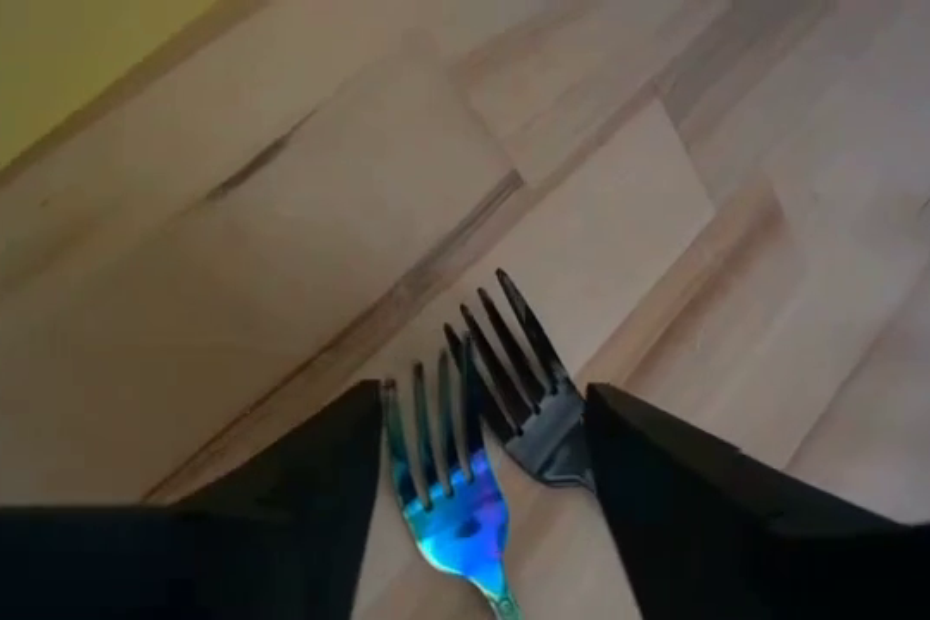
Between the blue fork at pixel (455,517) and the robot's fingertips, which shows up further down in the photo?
the blue fork at pixel (455,517)

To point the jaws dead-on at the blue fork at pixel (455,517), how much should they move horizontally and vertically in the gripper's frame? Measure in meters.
left 0.008 and down 0.035

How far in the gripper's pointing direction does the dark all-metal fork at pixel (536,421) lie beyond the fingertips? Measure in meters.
0.031

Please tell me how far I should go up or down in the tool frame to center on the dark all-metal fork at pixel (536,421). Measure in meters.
down 0.020

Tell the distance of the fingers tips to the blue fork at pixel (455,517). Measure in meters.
0.038

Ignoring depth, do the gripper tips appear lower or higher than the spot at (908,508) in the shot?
higher

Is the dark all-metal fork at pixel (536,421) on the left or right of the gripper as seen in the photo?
right

